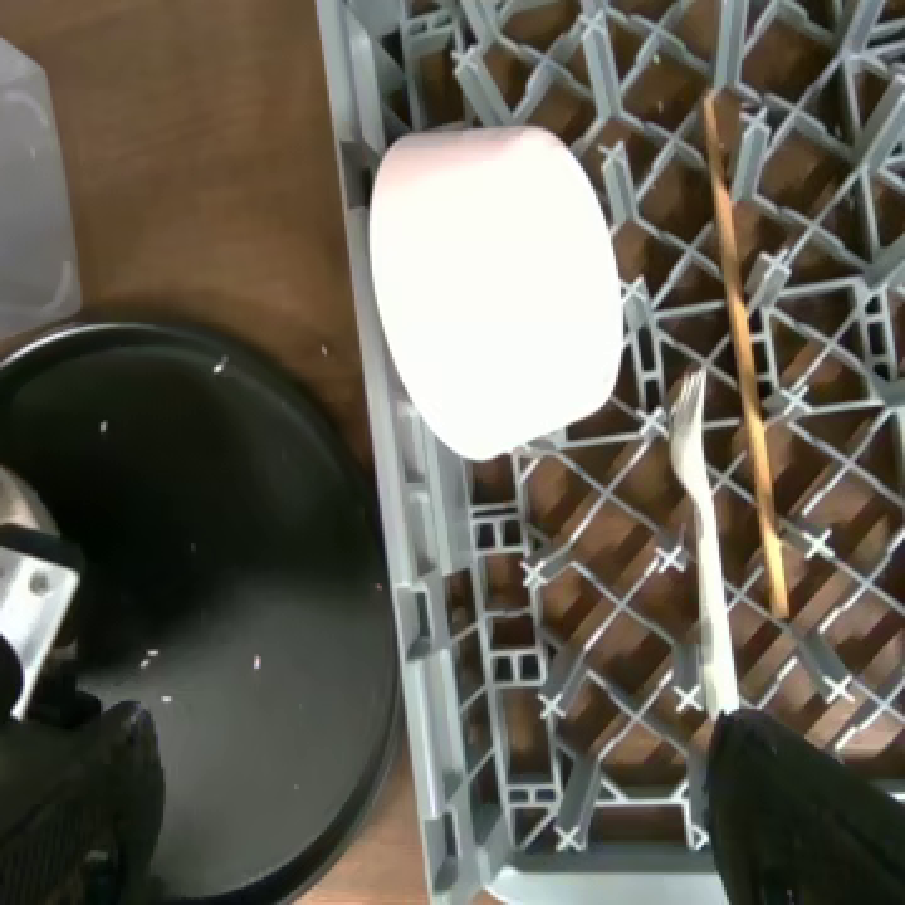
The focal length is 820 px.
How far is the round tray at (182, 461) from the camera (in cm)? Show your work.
Real size ≈ 33.3 cm
Edge pixels: (78, 327), (341, 851)
Apparent size = √((341 - 78)² + (851 - 327)²) = 586 px
Distance from the camera = focal length · real size / apparent size = 820 · 33.3 / 586 = 46.6 cm
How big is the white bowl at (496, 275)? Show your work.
Real size ≈ 10.4 cm
Edge pixels: (461, 131), (532, 438)
Apparent size = √((532 - 461)² + (438 - 131)²) = 315 px
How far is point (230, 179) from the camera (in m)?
0.476
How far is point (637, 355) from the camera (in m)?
0.391
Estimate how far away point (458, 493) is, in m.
0.406
